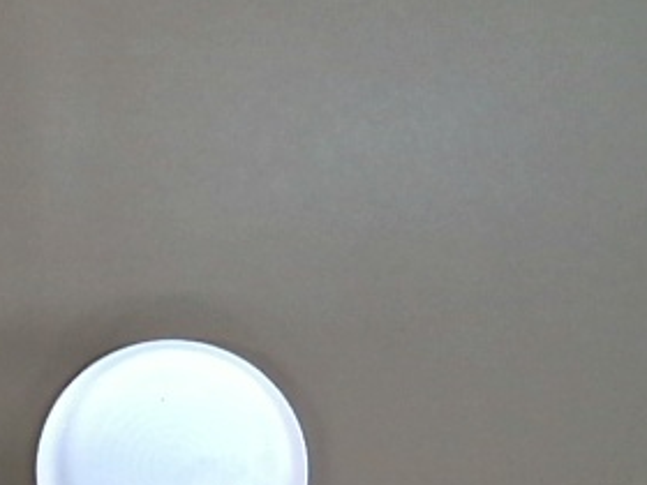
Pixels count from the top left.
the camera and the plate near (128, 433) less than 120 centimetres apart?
yes
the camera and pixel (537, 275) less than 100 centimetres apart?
yes
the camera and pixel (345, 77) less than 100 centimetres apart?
yes
